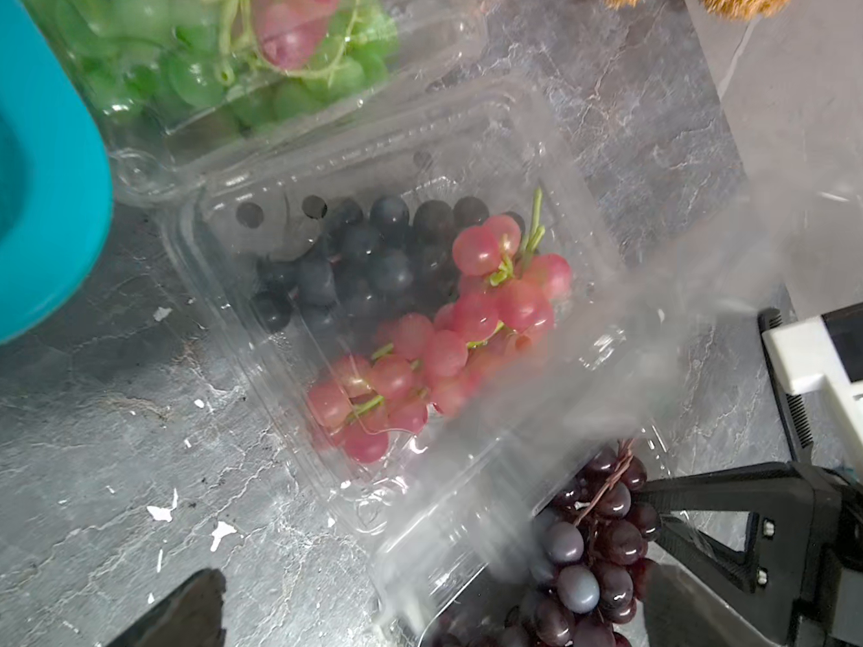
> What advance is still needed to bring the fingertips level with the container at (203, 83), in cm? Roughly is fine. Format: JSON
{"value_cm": 12}
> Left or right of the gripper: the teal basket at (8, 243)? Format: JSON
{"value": "left"}
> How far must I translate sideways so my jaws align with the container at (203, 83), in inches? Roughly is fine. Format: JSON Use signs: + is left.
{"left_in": 3}
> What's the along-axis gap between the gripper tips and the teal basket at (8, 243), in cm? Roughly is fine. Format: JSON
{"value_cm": 2}
